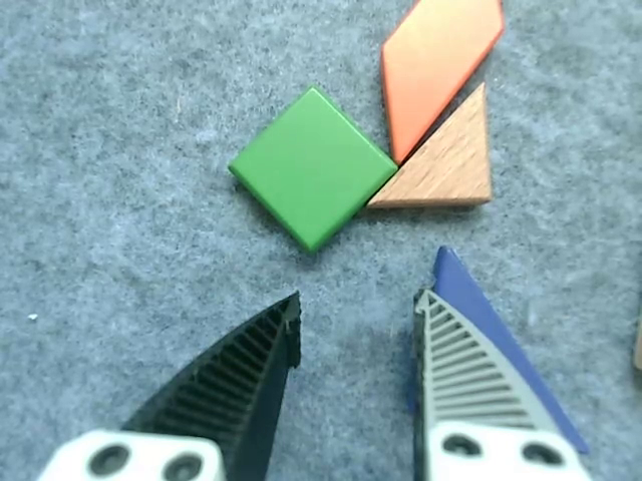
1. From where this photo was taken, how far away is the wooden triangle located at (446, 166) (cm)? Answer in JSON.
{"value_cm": 12.7}
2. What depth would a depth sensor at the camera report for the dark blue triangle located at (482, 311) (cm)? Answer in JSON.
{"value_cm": 12.3}
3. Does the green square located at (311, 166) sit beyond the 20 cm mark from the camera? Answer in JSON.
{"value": false}
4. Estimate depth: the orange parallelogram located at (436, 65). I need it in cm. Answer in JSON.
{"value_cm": 12.9}
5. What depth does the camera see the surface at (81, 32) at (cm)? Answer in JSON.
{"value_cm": 14.4}
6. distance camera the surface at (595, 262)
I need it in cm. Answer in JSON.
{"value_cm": 13.2}
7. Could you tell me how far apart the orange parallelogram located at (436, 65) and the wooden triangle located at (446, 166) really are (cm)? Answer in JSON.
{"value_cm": 2.9}
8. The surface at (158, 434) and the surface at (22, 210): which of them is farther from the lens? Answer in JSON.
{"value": "surface at (22, 210)"}
